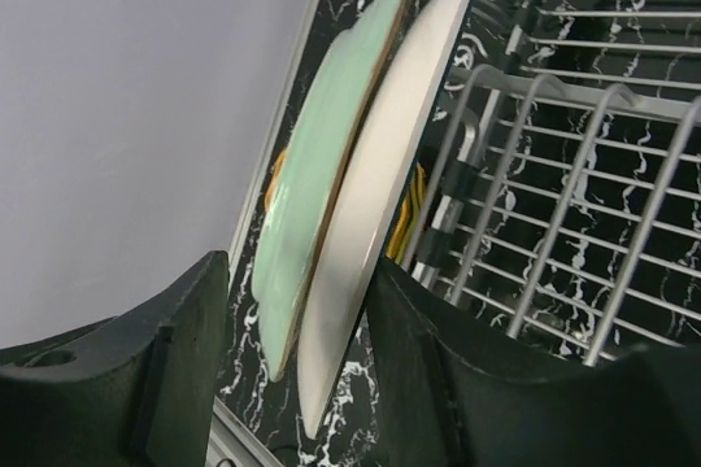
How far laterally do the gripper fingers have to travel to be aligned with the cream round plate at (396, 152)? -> right 2.5 centimetres
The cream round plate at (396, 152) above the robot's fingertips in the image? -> yes
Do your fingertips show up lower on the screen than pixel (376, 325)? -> no
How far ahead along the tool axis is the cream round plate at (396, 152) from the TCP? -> 0.6 centimetres
